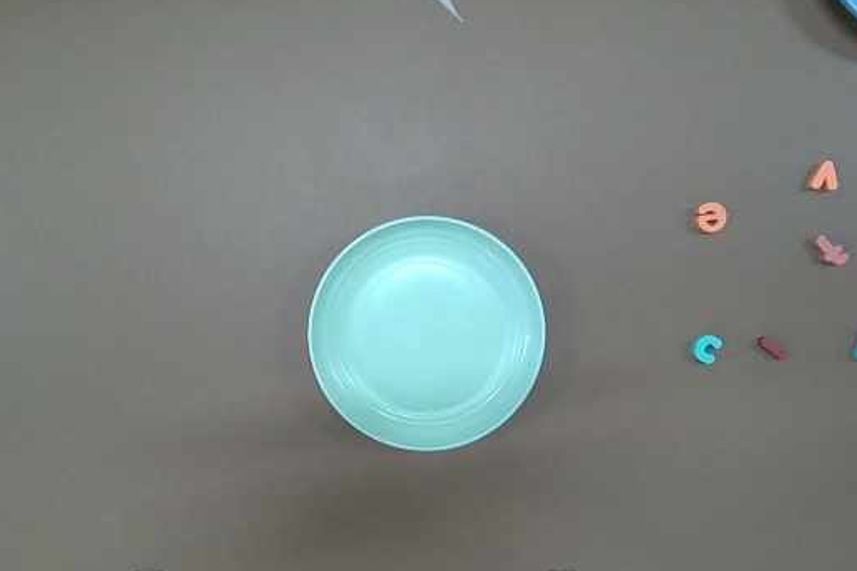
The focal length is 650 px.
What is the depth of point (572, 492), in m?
0.58
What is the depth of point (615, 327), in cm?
56.3
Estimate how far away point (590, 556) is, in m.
0.59
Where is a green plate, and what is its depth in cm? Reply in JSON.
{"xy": [429, 314], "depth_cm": 55.5}
